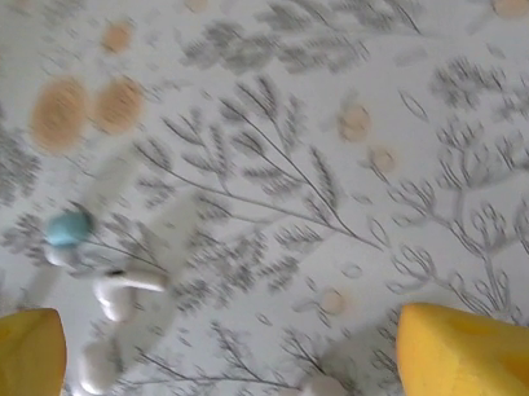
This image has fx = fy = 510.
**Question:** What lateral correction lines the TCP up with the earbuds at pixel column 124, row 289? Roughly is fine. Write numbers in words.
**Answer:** left by four centimetres

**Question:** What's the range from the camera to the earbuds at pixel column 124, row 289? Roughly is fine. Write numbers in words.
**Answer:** twenty-two centimetres

